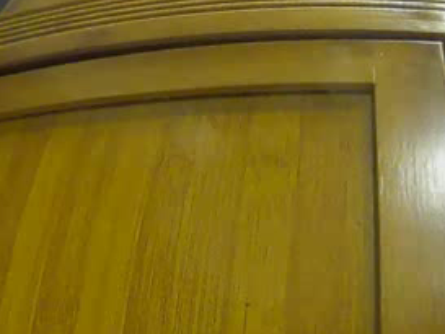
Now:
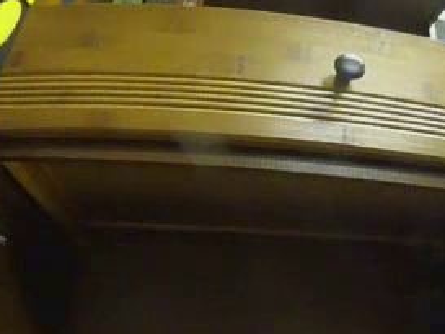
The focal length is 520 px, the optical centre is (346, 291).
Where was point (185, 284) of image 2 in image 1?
hidden
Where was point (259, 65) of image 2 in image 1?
out of view
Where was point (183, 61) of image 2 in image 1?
out of view
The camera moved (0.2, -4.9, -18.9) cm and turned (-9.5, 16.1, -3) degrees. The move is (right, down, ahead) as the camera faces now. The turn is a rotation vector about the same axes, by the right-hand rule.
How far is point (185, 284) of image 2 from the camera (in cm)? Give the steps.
Same point in image 1: hidden, so can't triangulate
Estimated depth ≈ 71.7 cm
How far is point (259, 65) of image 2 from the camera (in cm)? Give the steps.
Same point in image 1: out of view, so can't triangulate
Estimated depth ≈ 39.1 cm
